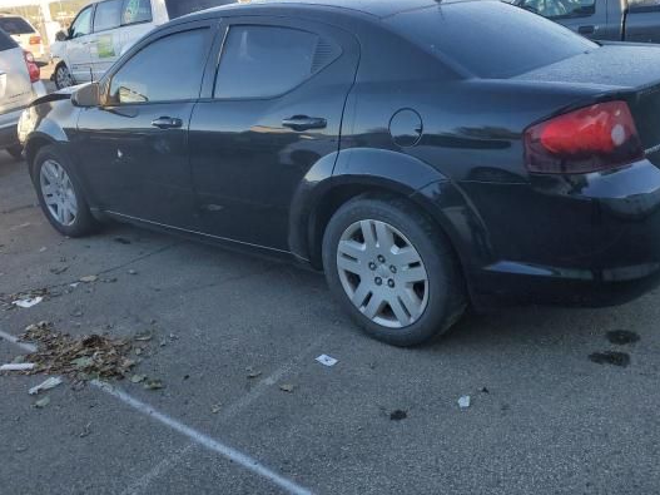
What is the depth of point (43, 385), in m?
3.381
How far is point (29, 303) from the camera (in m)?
4.398
